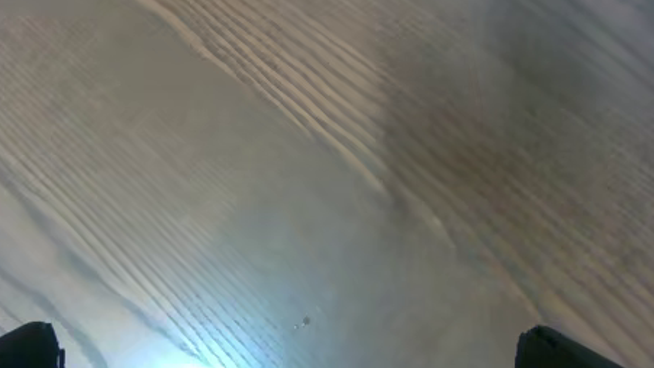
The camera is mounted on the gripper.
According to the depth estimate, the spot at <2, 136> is 38 cm from the camera.
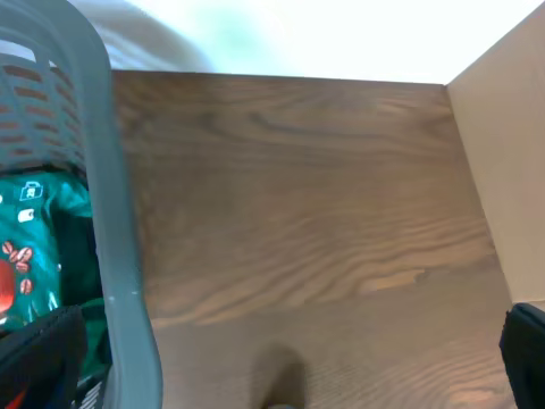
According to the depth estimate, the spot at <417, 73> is 64 cm from the camera.
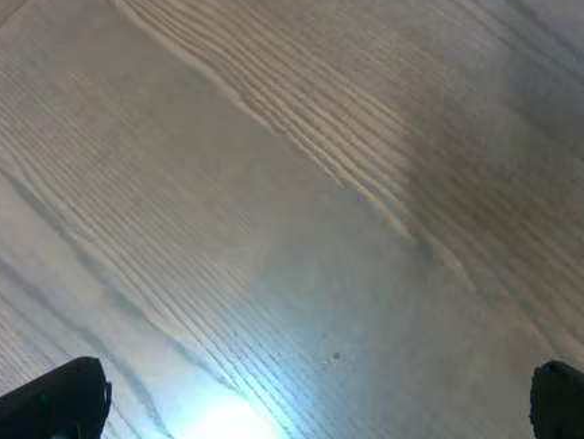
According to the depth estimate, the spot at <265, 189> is 38 cm from the camera.
